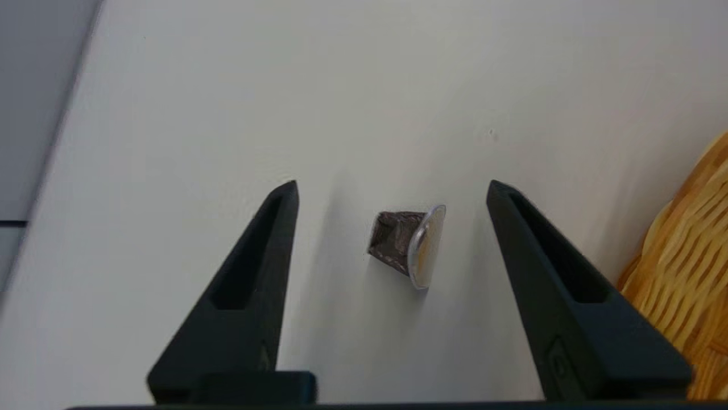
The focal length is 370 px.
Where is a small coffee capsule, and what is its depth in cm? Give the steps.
Location: (406, 245)
Opposite edges: (371, 233), (437, 248)
Size in the image = √((437 − 371)² + (248 − 233)²) = 68 px
Actual size ≈ 3.0 cm
Depth = focal length × actual size / size in the image = 370 × 3.0 / 68 = 16.3 cm
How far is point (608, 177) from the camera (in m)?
0.162
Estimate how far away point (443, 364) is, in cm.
16.7
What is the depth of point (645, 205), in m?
0.159
